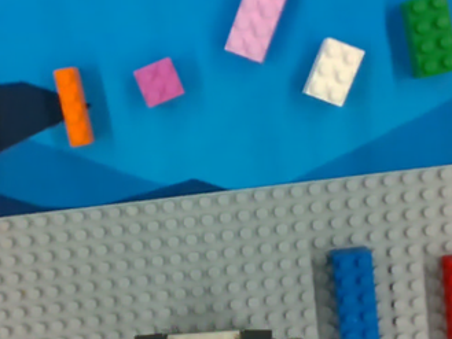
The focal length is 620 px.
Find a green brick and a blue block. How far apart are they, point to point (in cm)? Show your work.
Green brick: pixel (429, 32), depth ≈ 25.3 cm
Blue block: pixel (352, 260), depth ≈ 26.3 cm
Offset across the image ≈ 9.9 cm
Depth offset = 26.3 − 25.3 = 1.0 cm
Straight-line distance = √(offset across the image² + depth offset²) = √(9.9² + 1.0²) = 10.0 cm
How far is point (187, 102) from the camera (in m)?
0.27
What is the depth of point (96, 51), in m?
0.26
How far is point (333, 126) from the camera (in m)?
0.27
